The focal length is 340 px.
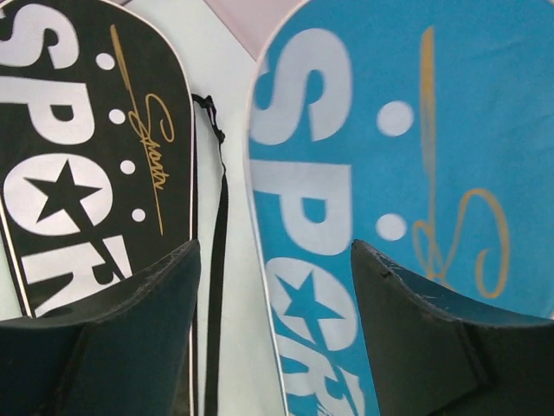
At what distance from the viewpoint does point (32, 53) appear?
0.37 meters

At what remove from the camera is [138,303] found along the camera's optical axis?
0.09 m

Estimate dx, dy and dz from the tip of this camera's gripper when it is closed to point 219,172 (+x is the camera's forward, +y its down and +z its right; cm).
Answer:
(36.9, -7.7, -9.1)

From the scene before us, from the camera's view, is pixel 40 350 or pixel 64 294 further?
pixel 64 294

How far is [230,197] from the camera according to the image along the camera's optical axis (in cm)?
52.5

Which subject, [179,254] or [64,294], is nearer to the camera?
[179,254]

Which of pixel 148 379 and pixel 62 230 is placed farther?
pixel 62 230

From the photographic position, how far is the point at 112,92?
42.7cm

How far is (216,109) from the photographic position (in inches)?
21.11

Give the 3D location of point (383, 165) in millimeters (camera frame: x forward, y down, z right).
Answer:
(225, -30, 69)

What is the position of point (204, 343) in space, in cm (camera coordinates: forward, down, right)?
(45.9, 18.1, -10.3)

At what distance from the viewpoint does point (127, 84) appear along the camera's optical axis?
0.44 metres

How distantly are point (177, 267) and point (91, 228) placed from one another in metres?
0.33

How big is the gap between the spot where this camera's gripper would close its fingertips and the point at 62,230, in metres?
0.33

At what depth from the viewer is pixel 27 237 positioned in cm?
34.9

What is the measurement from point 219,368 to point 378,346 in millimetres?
411

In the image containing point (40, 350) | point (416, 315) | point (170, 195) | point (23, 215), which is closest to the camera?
point (40, 350)

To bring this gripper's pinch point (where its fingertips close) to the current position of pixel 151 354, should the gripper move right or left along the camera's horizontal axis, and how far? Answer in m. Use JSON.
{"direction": "left", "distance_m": 0.034}

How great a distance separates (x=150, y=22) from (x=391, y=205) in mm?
462

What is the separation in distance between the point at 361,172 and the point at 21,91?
14.75 inches

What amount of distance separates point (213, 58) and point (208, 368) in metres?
0.47

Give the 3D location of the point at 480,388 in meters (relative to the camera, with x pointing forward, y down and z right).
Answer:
(0.060, 0.032, 0.036)

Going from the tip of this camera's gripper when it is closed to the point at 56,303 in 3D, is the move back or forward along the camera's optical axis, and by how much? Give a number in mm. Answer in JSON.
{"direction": "forward", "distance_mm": 207}

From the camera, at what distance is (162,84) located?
0.47 meters

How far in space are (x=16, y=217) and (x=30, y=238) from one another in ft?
0.08

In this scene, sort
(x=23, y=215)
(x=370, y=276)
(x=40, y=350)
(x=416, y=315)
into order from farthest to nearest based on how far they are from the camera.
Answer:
(x=23, y=215) > (x=370, y=276) > (x=416, y=315) > (x=40, y=350)

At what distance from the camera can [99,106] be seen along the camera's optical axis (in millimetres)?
416
